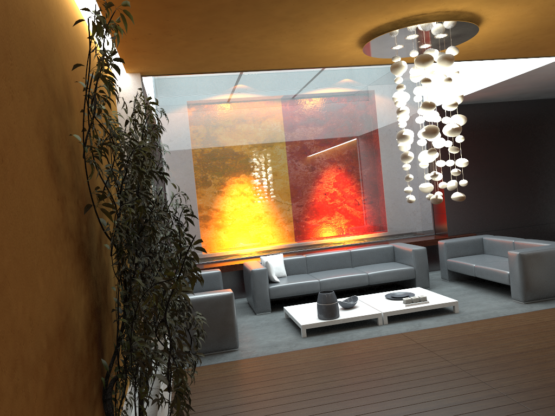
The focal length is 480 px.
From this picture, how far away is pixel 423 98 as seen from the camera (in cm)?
922

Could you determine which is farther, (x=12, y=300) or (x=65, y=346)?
(x=65, y=346)

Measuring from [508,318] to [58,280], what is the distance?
5126mm

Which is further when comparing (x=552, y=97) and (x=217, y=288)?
(x=552, y=97)

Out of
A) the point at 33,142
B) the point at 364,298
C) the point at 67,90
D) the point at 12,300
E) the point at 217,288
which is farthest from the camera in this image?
the point at 217,288

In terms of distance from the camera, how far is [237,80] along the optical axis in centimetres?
853

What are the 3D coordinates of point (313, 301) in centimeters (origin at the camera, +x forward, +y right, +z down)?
(736, 55, 143)

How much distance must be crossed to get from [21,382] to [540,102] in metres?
10.0

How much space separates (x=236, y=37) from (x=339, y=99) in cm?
522

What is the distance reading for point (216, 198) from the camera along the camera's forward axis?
27.8ft

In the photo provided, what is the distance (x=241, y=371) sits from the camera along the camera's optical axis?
4670 millimetres

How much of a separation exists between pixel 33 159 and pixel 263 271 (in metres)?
5.25

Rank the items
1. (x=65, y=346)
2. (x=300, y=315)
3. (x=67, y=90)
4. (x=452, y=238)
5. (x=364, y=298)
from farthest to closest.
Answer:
(x=452, y=238) > (x=364, y=298) > (x=300, y=315) > (x=67, y=90) > (x=65, y=346)

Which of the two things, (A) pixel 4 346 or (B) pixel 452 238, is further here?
(B) pixel 452 238

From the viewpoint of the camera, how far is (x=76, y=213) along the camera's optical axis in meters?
2.38

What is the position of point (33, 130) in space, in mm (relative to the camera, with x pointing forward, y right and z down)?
(1802, -913, -292)

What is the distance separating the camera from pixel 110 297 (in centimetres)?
313

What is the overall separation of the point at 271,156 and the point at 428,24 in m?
5.01

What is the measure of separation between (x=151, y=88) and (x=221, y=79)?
1597mm

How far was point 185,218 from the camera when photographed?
2.75 m

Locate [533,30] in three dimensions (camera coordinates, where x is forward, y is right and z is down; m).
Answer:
(4.58, 2.44, -1.69)

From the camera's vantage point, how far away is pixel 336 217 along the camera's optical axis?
8.91m

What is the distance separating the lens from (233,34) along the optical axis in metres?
3.86
